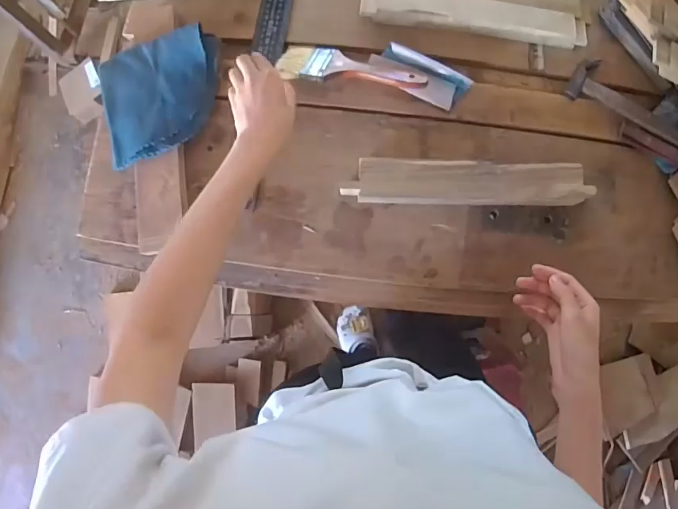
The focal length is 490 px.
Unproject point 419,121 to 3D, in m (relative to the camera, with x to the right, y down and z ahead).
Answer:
(0.101, -0.162, 0.586)

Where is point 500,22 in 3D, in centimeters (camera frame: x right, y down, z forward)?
(21.4, -29.0, 55.8)

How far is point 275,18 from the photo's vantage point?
1.987ft

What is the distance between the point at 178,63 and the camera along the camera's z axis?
0.557 metres

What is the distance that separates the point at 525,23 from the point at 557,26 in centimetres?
4.9

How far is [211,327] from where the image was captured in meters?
1.310

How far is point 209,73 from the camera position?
0.567m

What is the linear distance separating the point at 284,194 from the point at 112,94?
26.4 centimetres

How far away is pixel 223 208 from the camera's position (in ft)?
1.483

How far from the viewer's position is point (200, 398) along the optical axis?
1.417 m

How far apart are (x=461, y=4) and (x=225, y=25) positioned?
0.321 m

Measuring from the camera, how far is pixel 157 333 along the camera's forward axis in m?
0.382

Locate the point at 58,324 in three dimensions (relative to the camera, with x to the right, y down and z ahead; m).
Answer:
(-0.952, 0.275, 1.490)

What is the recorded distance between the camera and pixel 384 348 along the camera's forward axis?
52.25 inches

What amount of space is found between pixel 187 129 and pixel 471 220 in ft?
1.188

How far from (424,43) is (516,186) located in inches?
8.77

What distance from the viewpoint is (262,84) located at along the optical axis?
51.1 centimetres
